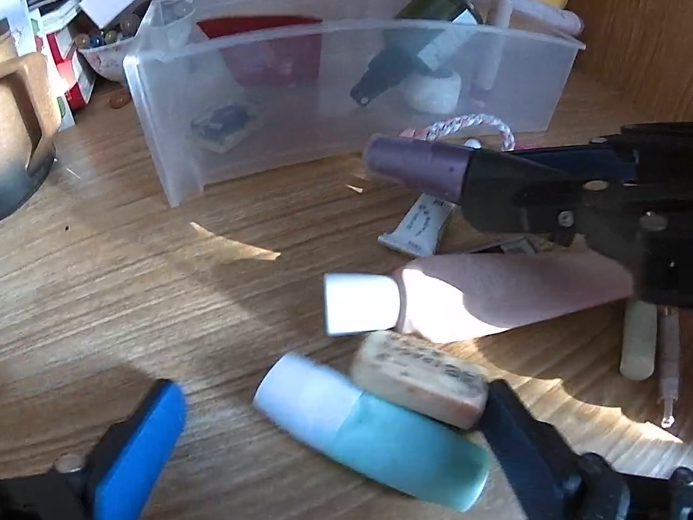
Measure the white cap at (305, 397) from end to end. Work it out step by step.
Physical span ≈ 2.2 cm
Edges: (285, 429), (326, 366)
Span in the image = sqrt((326 - 285)^2 + (429 - 366)^2) = 75 px
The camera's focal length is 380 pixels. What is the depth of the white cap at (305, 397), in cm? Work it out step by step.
Distance from the camera = focal length * physical span / span in the image = 380 * 2.2 / 75 = 11.1 cm
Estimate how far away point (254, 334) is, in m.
0.132
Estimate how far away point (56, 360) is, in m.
0.121
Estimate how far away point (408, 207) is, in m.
0.172
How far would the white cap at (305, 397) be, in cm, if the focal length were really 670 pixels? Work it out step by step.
Distance from the camera = focal length * physical span / span in the image = 670 * 2.2 / 75 = 19.7 cm
